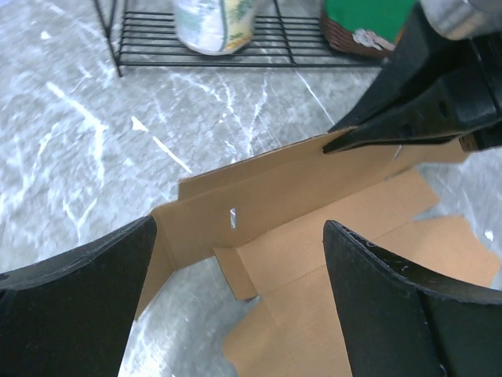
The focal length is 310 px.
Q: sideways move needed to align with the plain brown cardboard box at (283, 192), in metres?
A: 0.031 metres to the right, roughly.
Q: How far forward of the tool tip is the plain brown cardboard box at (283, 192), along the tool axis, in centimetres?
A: Roughly 7.1 centimetres ahead of the tips.
